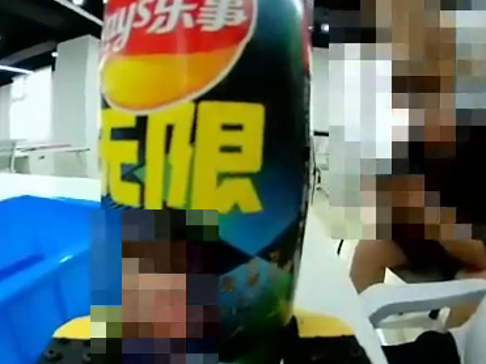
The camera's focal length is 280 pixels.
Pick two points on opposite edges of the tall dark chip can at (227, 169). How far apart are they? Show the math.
Real size: about 5.1 cm
Edges: (101, 169), (308, 169)
Apparent size = 308 - 101 = 207 px
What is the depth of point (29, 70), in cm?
444.7
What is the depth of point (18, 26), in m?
3.167
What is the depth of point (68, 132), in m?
4.052
